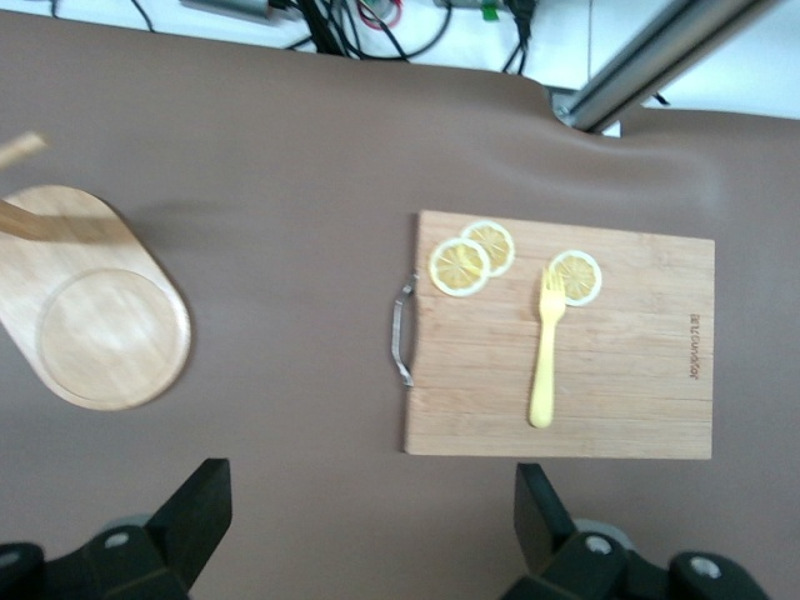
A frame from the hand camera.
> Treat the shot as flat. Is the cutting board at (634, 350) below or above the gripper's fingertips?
above
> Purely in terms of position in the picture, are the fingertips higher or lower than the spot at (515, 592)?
higher
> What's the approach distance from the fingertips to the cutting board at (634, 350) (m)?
~0.342 m
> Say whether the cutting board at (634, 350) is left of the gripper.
no
